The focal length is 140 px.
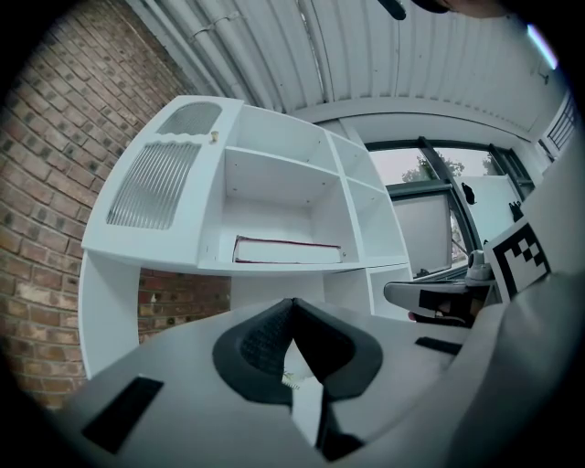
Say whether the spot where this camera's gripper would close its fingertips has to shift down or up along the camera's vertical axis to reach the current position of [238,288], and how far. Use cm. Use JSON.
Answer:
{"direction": "down", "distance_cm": 34.0}

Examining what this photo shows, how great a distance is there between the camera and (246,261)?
26.4cm

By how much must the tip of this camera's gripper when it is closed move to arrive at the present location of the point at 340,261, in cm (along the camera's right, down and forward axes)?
(12.7, 3.2, 25.4)

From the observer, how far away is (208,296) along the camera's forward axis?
705 mm

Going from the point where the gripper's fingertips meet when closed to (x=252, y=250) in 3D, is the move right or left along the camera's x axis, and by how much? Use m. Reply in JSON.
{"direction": "left", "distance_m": 0.089}

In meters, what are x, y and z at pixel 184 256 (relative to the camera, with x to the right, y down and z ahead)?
(-0.192, 0.046, 0.208)

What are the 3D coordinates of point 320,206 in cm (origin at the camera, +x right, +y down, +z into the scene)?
(12.8, -11.1, 60.3)

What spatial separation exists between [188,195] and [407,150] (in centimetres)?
227.5

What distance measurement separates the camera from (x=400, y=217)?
1184mm

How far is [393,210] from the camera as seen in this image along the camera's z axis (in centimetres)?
55.7

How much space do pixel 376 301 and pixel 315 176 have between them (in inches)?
24.89

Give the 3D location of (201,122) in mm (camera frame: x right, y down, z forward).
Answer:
(-293, -352, 332)

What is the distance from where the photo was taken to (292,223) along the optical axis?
630 mm

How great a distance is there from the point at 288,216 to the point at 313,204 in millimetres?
134

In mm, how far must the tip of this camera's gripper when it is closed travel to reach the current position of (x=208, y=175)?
316

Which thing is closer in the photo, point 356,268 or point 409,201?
point 356,268

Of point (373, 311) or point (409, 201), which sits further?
point (409, 201)

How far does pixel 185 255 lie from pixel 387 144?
215.2cm

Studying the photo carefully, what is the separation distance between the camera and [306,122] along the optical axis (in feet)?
1.870

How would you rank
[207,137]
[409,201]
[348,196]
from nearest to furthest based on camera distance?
[207,137] → [348,196] → [409,201]

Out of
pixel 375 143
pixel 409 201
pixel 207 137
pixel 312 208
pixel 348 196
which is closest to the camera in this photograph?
pixel 207 137

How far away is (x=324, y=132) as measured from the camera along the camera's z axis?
59.1cm

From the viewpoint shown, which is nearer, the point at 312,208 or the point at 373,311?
the point at 373,311

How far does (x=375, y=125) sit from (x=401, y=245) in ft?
5.132

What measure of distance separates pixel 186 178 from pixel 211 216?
10.7cm

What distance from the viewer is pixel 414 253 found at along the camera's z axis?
1070 mm

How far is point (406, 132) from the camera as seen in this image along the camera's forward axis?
3.994 ft
